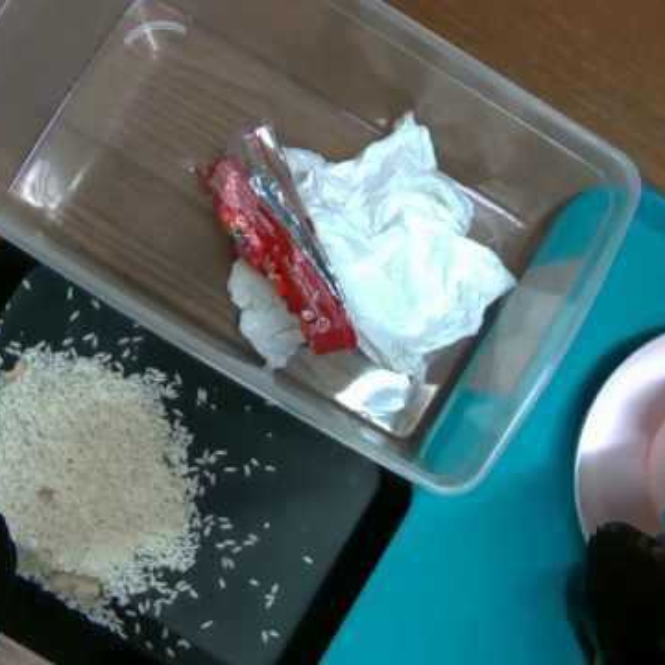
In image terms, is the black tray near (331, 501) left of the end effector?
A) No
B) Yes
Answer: A) No
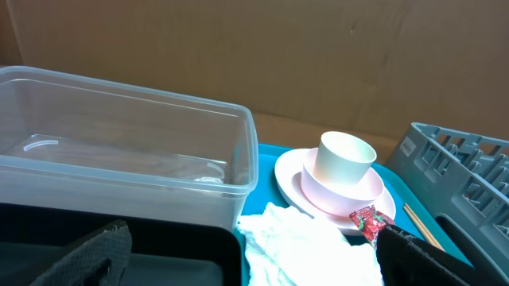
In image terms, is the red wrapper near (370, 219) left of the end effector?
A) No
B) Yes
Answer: A) No
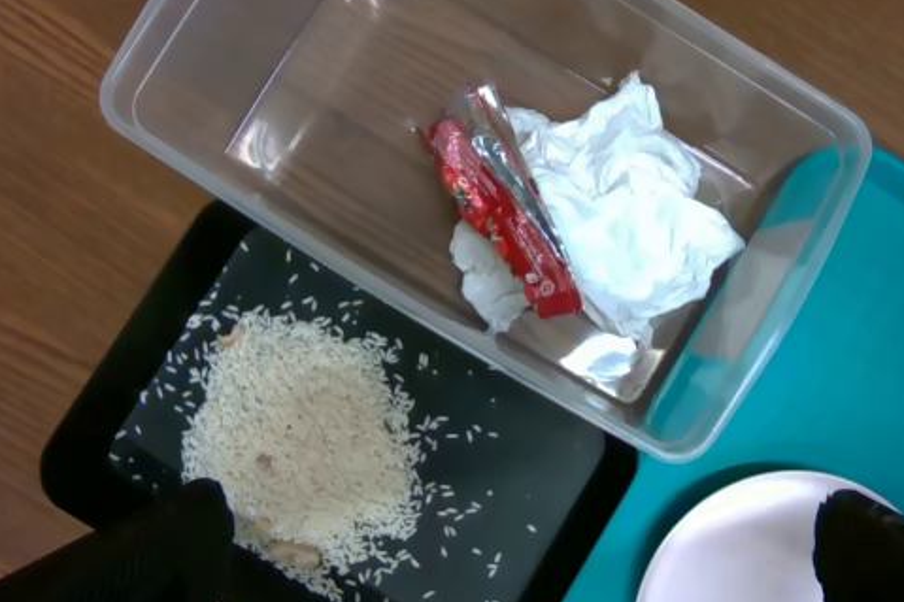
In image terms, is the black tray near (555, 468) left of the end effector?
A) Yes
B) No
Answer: B) No
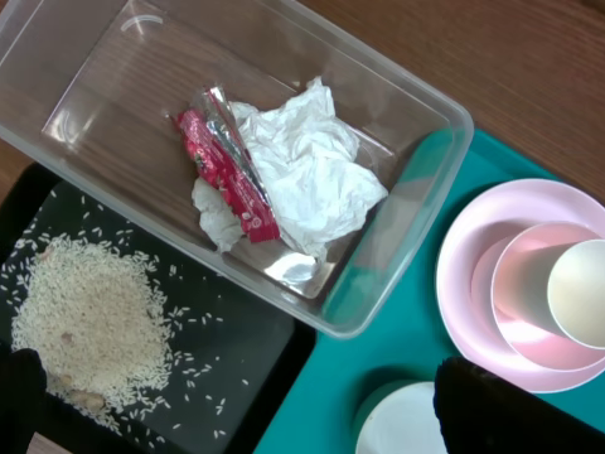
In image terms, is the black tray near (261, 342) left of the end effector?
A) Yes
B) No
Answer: B) No
